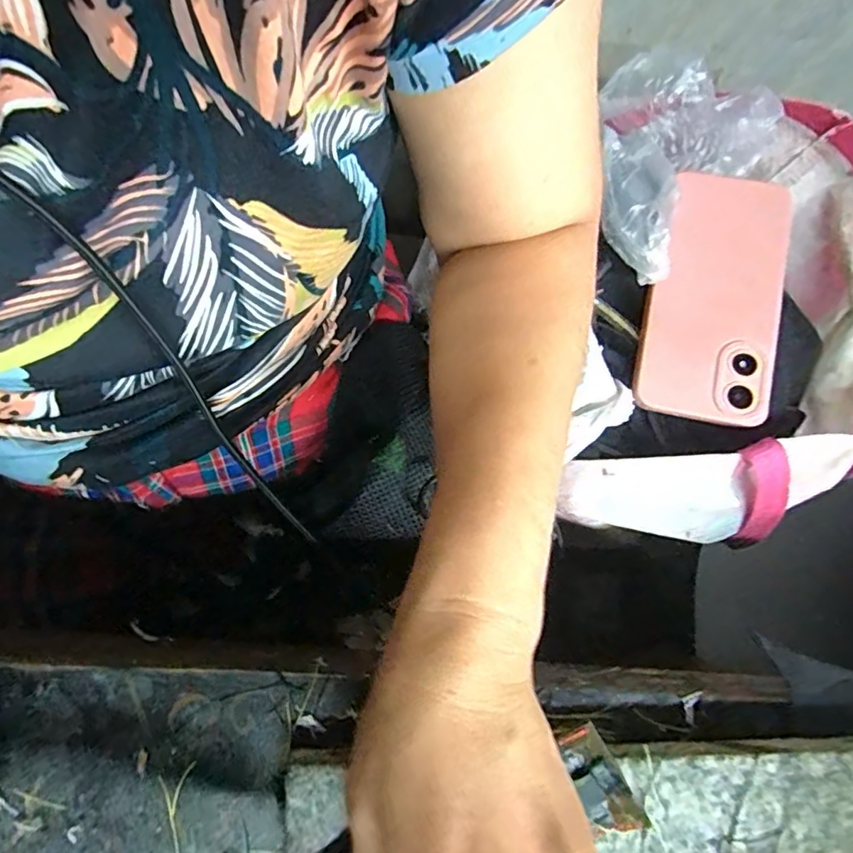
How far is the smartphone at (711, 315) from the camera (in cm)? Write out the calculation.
Edge pixels: (732, 177), (697, 420)
Real size across the view ≈ 16.1 cm
Size in pixels = √((732 - 697)² + (420 - 177)²) = 246 px
Focal length ≈ 540 px
Depth = focal length · real size / size in pixels = 540 · 16.1 / 246 = 35.3 cm
